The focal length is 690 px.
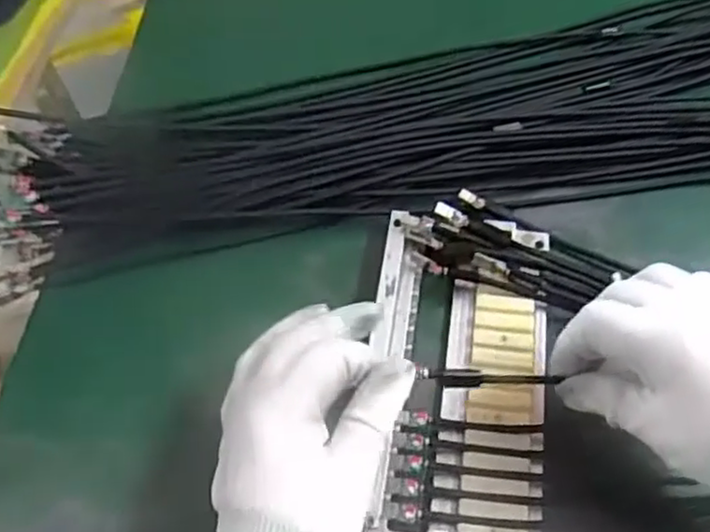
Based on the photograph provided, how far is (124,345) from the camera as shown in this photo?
0.418 meters

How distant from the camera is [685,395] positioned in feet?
0.891

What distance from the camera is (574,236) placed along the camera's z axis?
43.0 centimetres

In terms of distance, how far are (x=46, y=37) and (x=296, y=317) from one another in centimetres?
35.3

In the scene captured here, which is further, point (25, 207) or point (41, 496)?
point (25, 207)

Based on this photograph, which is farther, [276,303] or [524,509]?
[276,303]

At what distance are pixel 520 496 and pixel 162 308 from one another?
23.5 centimetres

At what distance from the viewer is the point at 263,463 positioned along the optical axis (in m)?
0.288

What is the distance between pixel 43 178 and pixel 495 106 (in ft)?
0.992

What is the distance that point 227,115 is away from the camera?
49.8 centimetres

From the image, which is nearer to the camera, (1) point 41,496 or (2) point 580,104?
(1) point 41,496

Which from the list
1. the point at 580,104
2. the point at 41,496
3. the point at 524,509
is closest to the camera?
the point at 524,509

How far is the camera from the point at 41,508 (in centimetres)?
36.7

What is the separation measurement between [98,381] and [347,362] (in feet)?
0.568

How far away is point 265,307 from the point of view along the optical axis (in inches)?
16.65

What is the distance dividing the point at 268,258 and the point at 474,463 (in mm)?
179

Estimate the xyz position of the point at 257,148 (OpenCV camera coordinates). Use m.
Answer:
(-0.064, -0.079, 0.477)

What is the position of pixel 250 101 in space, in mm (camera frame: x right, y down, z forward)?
(-73, -118, 509)

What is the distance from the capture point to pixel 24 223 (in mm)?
446

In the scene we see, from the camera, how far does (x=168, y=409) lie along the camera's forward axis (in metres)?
0.402

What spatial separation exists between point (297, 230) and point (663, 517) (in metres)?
0.269

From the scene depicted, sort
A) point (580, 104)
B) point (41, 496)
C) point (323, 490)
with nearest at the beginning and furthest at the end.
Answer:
point (323, 490)
point (41, 496)
point (580, 104)

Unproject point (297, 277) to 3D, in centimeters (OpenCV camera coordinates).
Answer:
(-3.4, 0.7, 43.0)
